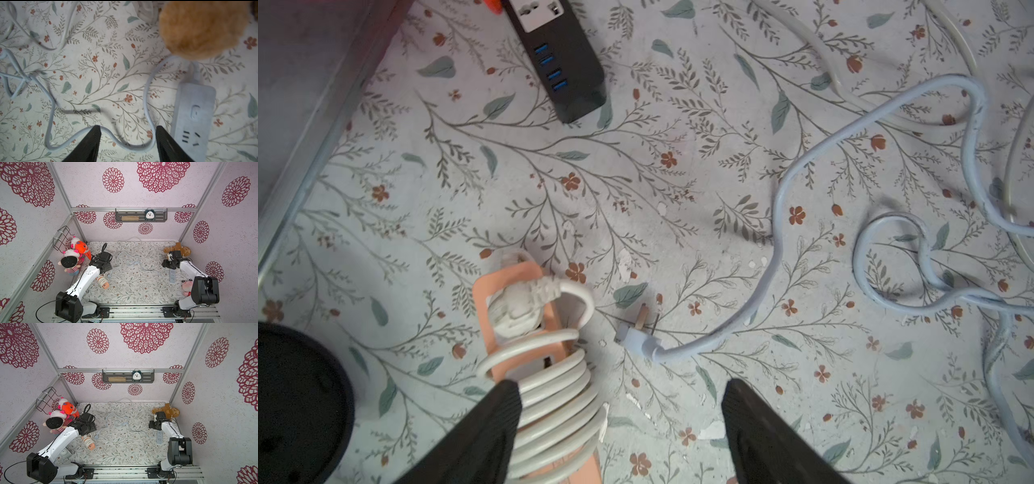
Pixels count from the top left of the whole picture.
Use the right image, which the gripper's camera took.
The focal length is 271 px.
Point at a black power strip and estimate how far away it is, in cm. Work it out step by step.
Pixel: (560, 53)
Opposite edges: (531, 64), (586, 35)
Size in the image = sqrt((586 - 531)**2 + (64 - 35)**2) = 62 px
Physical size ~ 4.8 cm
Distance = focal length * physical size / size in the image = 271 * 4.8 / 62 = 21.0 cm
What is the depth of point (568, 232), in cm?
23.6
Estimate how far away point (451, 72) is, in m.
0.241
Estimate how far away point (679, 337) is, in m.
0.234
